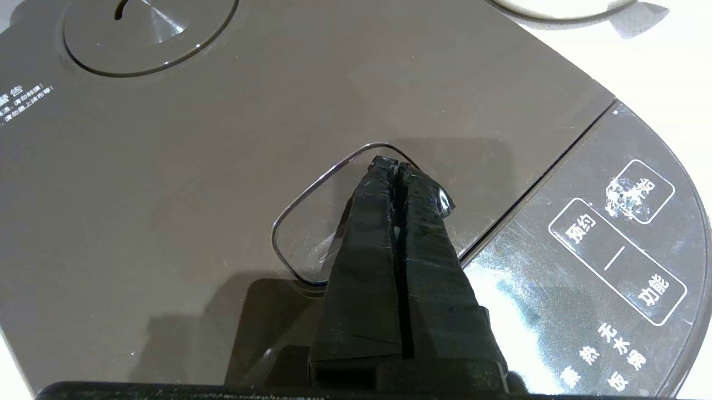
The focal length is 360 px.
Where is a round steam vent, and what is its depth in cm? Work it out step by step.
Position in the image: (145, 33)
Opposite edges: (63, 38), (214, 38)
Size in the image = 214 - 63 = 151 px
Real size ≈ 7.1 cm
Distance = focal length × real size / size in the image = 360 × 7.1 / 151 = 16.9 cm
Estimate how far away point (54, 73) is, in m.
0.17
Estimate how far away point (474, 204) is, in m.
0.14
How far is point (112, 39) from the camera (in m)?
0.17
